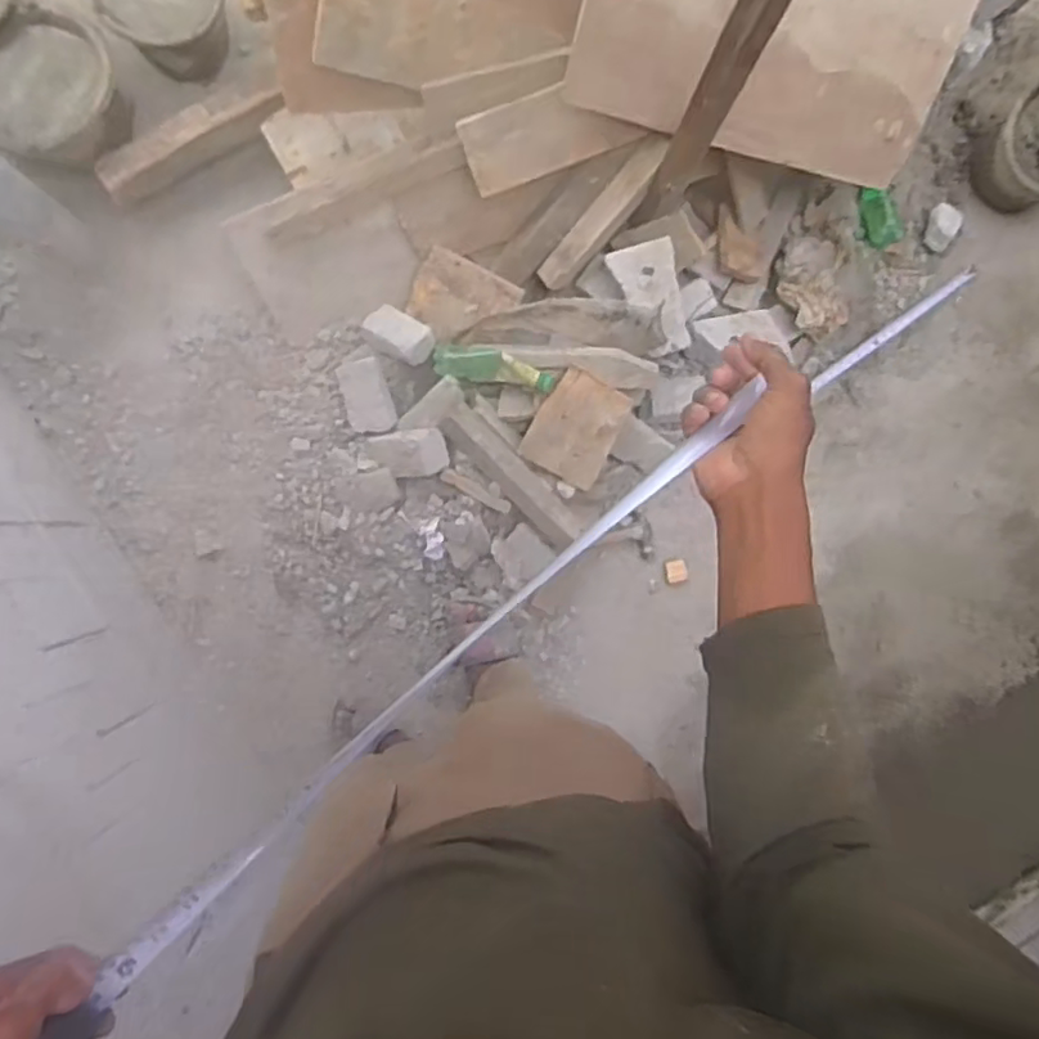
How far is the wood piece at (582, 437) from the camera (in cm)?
133.8
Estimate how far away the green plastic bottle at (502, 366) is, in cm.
133.4
